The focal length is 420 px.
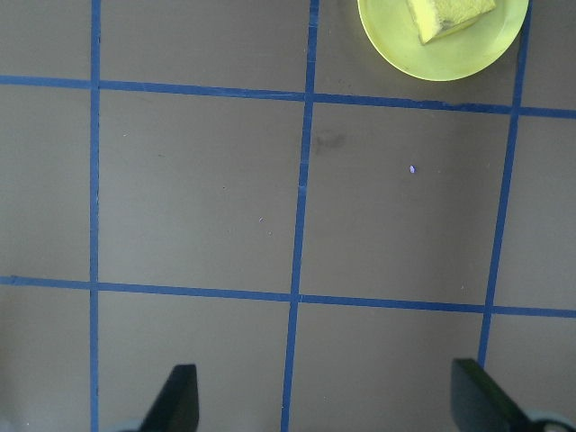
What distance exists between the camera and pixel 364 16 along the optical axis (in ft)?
1.462

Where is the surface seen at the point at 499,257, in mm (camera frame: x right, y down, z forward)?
(251, 51, 501)

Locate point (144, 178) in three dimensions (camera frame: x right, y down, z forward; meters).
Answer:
(-0.173, -0.043, 0.488)

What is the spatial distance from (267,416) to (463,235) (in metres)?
0.334

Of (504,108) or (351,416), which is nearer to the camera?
(504,108)

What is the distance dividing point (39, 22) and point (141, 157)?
186mm

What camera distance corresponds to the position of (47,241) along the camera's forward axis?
500 millimetres

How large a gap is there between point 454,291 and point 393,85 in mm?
256

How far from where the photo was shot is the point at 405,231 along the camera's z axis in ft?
1.629

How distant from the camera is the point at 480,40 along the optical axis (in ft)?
1.496

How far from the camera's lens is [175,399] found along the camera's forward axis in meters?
0.121

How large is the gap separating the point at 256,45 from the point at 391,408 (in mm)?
472

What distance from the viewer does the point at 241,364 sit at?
522 millimetres

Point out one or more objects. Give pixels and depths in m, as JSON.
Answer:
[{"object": "yellow plate", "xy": [431, 59], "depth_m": 0.459}]

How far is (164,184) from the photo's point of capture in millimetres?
489

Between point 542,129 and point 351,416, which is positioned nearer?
point 542,129

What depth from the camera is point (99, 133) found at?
480 mm
